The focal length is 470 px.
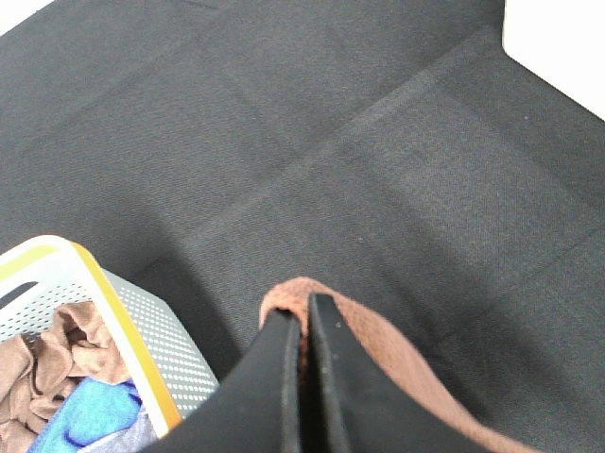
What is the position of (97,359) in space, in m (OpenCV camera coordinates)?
(-0.221, 0.167, 0.514)

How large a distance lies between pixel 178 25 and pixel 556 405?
0.764 meters

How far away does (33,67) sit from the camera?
2.807 feet

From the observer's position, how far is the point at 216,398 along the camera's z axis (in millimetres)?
73

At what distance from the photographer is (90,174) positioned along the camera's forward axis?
2.356ft

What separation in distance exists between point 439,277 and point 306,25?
442 mm

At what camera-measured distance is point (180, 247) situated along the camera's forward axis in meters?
0.626

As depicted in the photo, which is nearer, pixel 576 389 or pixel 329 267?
pixel 576 389

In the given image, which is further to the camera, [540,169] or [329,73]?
[329,73]

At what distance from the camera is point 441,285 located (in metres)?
0.521

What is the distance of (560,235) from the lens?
511mm

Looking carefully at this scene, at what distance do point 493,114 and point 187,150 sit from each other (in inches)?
16.63

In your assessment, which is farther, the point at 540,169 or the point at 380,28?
the point at 380,28

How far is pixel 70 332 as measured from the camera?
540 millimetres

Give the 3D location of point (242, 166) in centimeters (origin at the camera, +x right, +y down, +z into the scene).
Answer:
(-8.2, -5.5, 65.3)

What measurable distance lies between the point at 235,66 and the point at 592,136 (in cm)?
49.7

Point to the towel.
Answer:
(378, 359)

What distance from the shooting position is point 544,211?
0.526m
